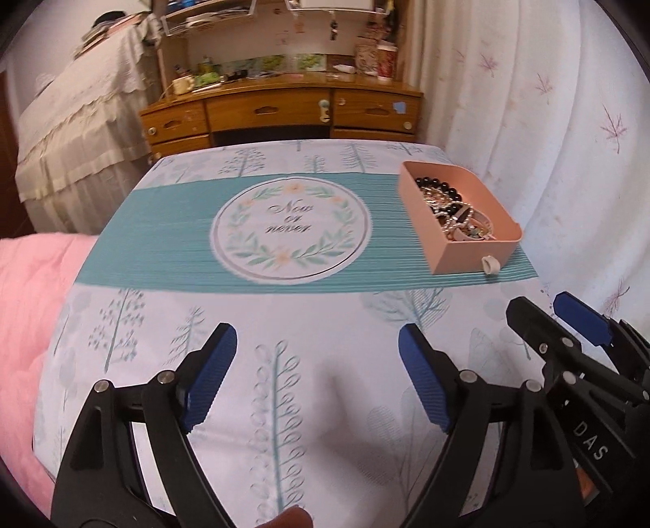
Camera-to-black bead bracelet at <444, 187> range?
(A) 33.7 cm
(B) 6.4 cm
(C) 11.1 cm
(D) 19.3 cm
A
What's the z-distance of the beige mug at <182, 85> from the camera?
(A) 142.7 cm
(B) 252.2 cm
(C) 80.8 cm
C
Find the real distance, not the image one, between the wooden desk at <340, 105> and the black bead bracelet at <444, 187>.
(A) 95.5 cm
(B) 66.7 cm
B
